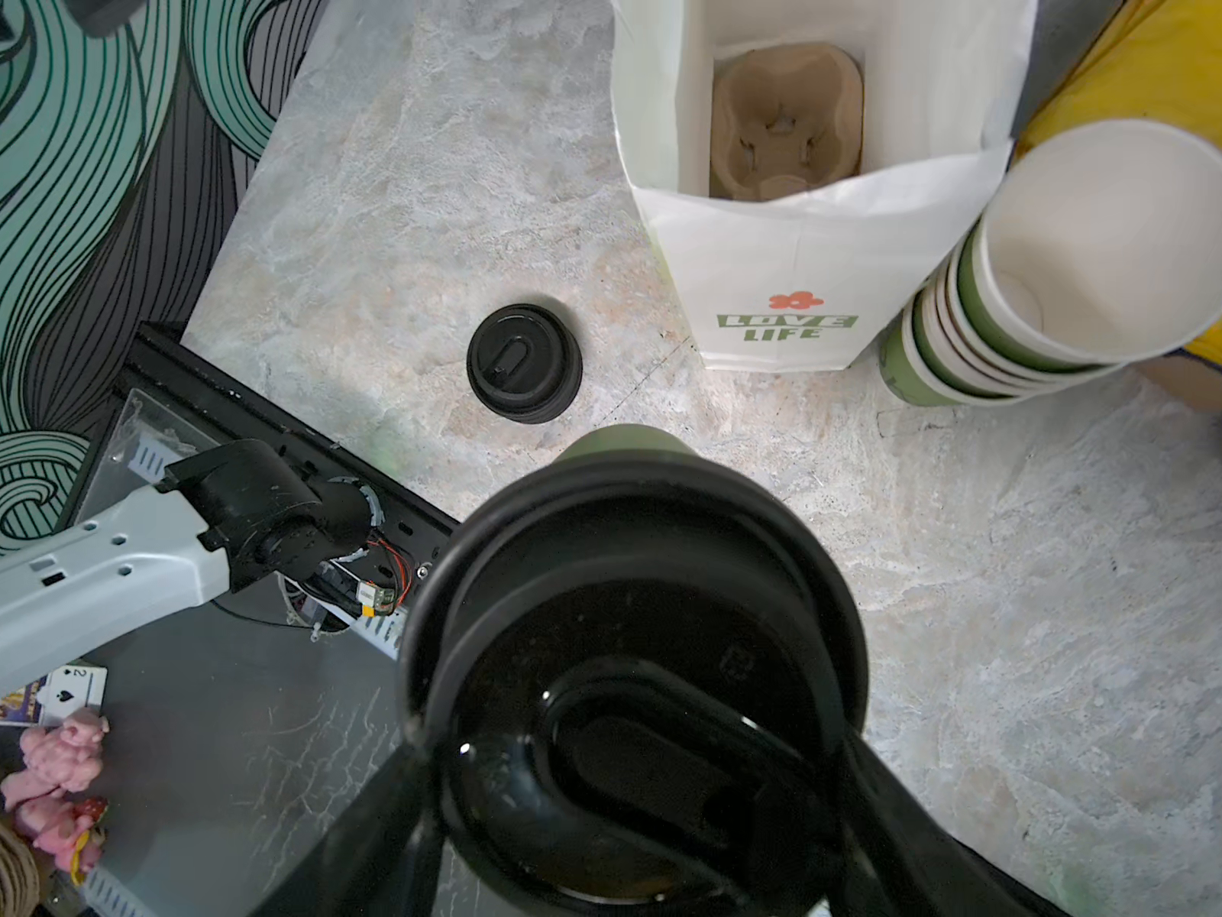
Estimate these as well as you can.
### Could you tell me the width of the black lid at column 525, row 364, in centimetres?
9.1

### Which is closer to where the photo was taken from, the bag at column 795, row 272 or the black lid at column 525, row 364?
bag

### Distance of the bag at column 795, row 272 relative to the black lid at column 525, row 364, in centimetres?
24.0

